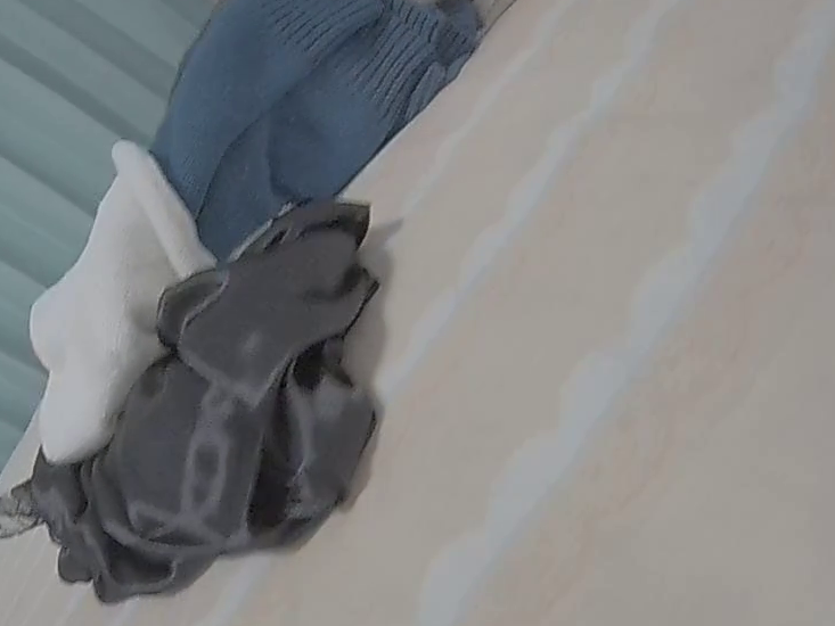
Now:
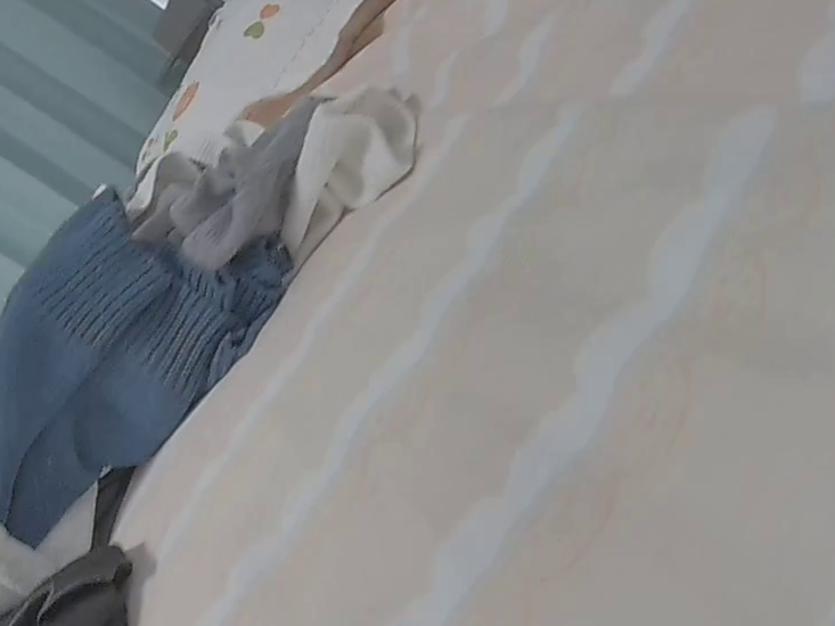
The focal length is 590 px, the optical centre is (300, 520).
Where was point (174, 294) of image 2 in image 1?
[384, 23]
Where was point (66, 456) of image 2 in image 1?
[260, 170]
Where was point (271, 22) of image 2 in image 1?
out of view
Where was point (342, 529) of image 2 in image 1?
[683, 60]
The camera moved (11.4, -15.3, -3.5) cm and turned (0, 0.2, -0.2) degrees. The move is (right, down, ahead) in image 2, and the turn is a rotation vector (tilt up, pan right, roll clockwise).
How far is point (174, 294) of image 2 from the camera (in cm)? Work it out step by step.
Same point in image 1: (384, 23)
Lens distortion: too large to triangulate
Depth by eye ~ 30.1 cm
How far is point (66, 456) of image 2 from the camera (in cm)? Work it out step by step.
Same point in image 1: (260, 170)
Lens distortion: too large to triangulate
Depth by eye ~ 32.5 cm
